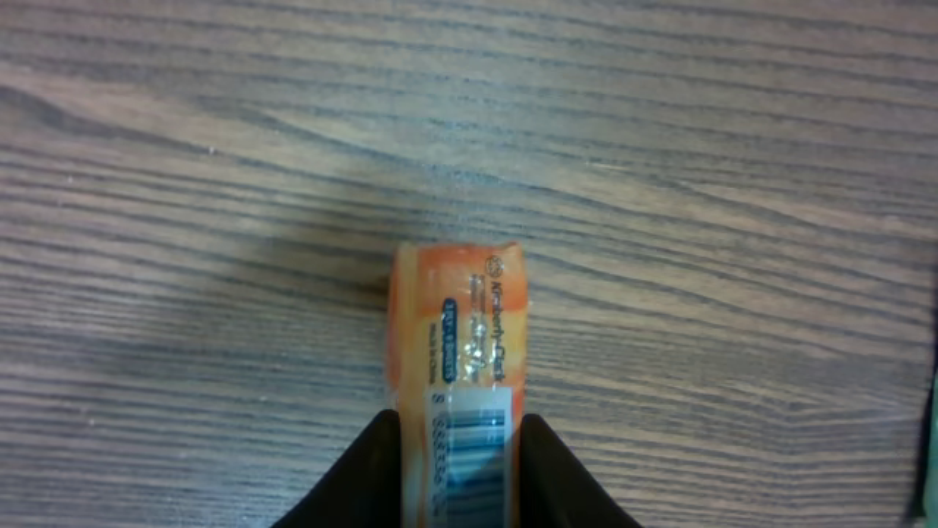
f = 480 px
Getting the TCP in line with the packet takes 0.1 cm left and 2.9 cm up.
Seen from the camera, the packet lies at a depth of 8.4 cm.
